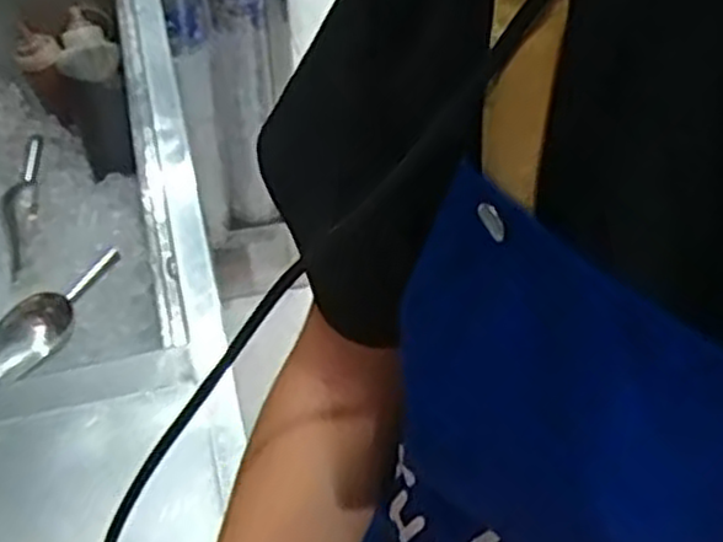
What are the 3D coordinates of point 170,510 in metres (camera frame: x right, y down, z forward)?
(-0.147, 0.184, 0.671)

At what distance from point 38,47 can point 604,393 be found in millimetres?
1072

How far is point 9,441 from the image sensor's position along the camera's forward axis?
0.686 m

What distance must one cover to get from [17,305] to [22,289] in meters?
0.037

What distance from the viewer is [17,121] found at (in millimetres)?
1229

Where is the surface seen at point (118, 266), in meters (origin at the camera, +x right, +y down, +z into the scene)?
(-0.307, -0.006, 1.106)

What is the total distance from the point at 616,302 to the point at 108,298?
89.8cm

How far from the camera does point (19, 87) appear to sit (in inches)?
48.99

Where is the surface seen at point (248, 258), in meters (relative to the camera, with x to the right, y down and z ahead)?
(-0.218, -0.024, 1.694)

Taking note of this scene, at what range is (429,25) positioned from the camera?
0.293 m

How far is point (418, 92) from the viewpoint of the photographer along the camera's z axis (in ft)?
1.010

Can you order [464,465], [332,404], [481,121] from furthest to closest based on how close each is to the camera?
1. [332,404]
2. [464,465]
3. [481,121]

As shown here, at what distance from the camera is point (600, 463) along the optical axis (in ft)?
0.975

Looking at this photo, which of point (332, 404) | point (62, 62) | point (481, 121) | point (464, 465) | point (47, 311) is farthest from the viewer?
point (62, 62)

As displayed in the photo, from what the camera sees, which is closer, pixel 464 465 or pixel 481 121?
pixel 481 121

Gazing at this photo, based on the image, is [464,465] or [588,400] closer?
[588,400]

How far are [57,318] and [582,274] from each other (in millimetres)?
889

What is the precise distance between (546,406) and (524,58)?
0.121 metres

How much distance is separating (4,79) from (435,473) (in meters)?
1.078

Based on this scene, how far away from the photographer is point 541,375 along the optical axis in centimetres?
30.5

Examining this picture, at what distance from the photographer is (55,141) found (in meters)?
1.237

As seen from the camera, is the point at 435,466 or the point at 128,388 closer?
the point at 435,466

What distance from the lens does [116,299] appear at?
1.087m
